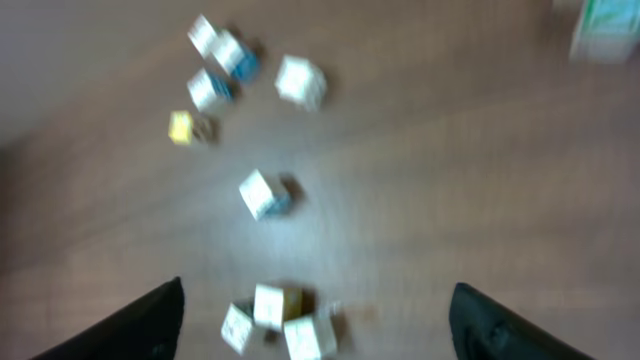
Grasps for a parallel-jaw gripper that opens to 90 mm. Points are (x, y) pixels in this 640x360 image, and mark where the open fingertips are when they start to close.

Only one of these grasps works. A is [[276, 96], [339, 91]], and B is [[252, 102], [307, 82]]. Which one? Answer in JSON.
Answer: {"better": "A", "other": "finger_hits_object"}

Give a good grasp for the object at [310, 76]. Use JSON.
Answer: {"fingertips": [[280, 118], [337, 55]]}

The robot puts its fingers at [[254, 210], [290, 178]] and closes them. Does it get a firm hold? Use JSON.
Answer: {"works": true}

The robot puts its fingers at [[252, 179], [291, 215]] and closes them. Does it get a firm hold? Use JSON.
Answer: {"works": true}

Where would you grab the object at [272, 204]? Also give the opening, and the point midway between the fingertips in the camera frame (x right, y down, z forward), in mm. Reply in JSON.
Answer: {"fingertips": [[247, 219], [295, 167]], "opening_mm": 74, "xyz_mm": [-45, 15, 317]}

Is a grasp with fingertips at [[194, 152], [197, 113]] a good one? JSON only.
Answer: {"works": true}

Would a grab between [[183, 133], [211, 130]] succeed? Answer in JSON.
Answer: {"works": true}

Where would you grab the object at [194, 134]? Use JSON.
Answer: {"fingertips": [[195, 151], [198, 113]]}

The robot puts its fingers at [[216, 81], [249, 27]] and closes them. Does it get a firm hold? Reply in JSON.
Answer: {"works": false, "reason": "blocked"}

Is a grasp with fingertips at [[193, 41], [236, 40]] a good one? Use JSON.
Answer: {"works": false, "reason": "finger_hits_object"}

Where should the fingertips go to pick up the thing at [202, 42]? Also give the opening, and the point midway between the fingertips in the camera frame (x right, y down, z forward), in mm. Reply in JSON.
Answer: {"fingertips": [[209, 67], [257, 45]], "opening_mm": 73, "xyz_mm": [-96, -139, 368]}

